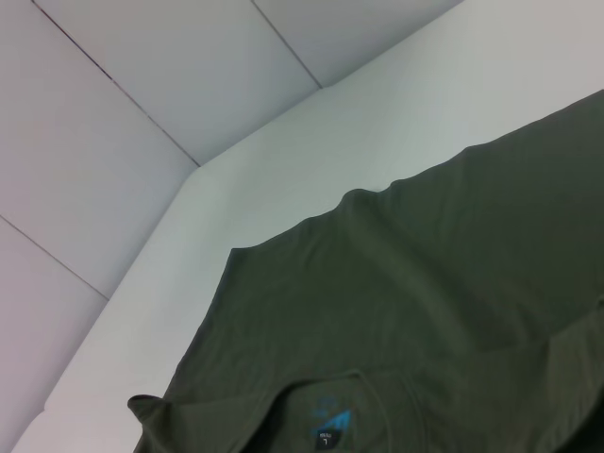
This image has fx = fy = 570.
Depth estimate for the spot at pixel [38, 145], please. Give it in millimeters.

1020mm

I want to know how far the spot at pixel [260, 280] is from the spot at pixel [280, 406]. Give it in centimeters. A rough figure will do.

21cm

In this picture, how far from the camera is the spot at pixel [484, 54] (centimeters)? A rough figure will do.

69cm

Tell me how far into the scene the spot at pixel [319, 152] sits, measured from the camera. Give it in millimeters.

832mm

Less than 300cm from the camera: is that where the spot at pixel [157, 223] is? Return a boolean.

true

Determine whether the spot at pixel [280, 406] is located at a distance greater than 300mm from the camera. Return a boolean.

true

